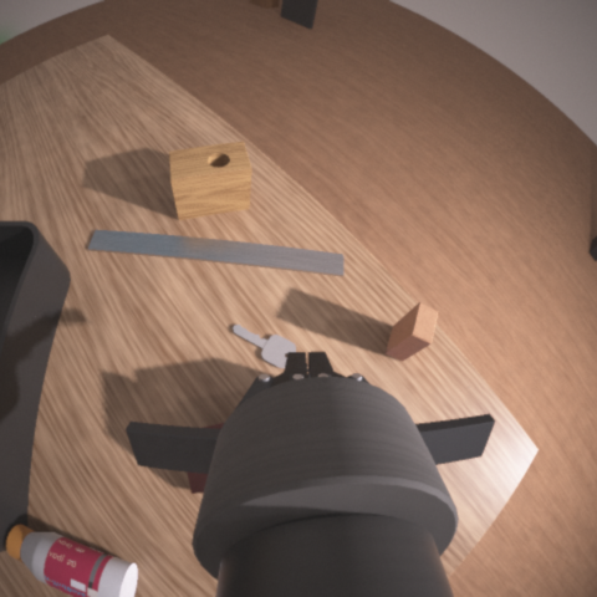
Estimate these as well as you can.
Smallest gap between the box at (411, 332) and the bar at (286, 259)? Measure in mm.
63

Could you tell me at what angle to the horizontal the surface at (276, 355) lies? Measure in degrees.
0

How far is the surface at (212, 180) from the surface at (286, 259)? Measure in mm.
96

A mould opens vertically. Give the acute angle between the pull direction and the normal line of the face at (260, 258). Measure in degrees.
1

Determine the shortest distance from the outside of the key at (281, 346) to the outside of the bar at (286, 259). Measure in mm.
56

